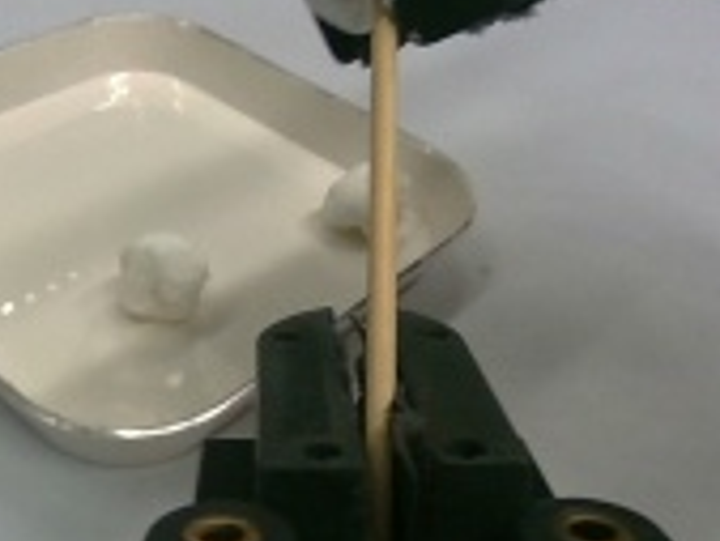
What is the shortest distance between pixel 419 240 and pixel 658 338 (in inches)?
2.80

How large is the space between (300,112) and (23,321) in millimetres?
119

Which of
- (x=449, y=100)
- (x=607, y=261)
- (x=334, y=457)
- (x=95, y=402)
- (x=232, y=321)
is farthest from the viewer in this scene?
(x=449, y=100)

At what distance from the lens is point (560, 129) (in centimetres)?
34.6

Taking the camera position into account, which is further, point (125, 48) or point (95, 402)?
point (125, 48)

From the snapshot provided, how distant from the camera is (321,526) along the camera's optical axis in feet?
0.249

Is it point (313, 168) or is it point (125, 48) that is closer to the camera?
point (313, 168)

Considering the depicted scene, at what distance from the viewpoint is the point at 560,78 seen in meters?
0.378

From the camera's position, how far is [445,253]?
0.276 metres

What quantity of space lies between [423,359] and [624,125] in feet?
0.928

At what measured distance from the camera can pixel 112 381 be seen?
0.698 feet

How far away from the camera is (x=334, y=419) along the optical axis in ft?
0.277

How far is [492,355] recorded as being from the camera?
246 millimetres

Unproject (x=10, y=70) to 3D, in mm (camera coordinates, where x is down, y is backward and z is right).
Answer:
(-63, -287, -110)

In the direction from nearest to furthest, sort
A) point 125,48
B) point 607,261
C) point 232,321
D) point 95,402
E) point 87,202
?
point 95,402 < point 232,321 < point 87,202 < point 607,261 < point 125,48

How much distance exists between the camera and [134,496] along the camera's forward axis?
0.624 feet

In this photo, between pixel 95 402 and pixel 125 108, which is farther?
pixel 125 108

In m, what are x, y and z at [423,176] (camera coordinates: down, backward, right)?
(-0.027, -0.280, 0.018)

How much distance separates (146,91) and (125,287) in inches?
4.21

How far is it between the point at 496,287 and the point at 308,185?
0.065 meters

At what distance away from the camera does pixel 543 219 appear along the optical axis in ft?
0.986

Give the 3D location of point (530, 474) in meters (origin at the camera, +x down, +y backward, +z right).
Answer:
(0.017, -0.078, 0.014)

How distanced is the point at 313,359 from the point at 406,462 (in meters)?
0.018
